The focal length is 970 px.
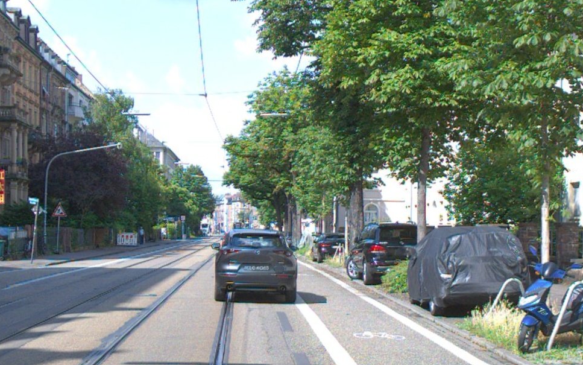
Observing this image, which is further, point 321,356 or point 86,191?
point 86,191

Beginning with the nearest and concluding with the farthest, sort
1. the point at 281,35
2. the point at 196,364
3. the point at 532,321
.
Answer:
the point at 196,364 → the point at 532,321 → the point at 281,35

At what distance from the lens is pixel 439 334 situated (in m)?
15.4

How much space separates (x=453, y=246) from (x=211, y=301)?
527cm

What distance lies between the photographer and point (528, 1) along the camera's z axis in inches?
568

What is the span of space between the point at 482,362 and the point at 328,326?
3909mm

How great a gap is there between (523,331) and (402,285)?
38.2 feet

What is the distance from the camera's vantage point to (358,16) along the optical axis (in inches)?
1004

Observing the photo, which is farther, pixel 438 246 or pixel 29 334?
pixel 438 246

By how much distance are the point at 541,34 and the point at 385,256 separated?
13723mm

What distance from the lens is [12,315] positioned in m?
16.9

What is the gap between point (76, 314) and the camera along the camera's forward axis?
57.0 feet

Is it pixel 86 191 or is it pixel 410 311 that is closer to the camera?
pixel 410 311

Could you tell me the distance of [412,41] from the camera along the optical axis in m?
24.1

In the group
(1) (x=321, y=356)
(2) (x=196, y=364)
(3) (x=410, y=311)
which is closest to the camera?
(2) (x=196, y=364)

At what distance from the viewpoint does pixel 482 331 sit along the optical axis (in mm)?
15313

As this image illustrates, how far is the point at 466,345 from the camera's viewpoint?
14065 mm

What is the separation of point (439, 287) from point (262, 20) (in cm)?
1958

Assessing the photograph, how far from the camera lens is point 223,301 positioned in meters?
20.5

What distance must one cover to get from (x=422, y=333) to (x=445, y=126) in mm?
12352

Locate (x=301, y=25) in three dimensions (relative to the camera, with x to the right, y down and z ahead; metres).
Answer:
(0.33, -5.15, 33.82)

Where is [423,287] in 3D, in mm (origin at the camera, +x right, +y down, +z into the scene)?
(2748, 2091, 20291)

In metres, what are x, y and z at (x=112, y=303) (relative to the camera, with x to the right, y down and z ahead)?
(-3.60, 2.33, 19.43)
